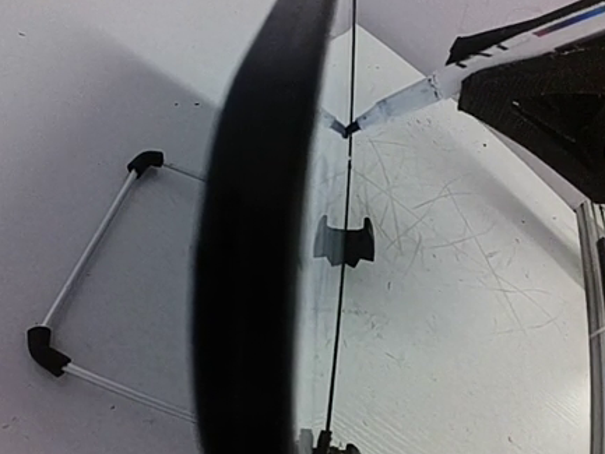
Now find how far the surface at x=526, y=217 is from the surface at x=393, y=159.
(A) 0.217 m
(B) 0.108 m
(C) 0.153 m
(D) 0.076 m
(A) 0.217 m
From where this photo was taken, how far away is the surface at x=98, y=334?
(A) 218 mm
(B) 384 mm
(A) 218 mm
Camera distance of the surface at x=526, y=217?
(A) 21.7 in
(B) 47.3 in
(A) 21.7 in
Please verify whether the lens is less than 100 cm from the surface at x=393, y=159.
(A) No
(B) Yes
(B) Yes
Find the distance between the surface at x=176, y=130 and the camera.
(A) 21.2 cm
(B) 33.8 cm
(B) 33.8 cm
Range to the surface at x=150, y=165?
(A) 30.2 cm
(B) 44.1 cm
(A) 30.2 cm
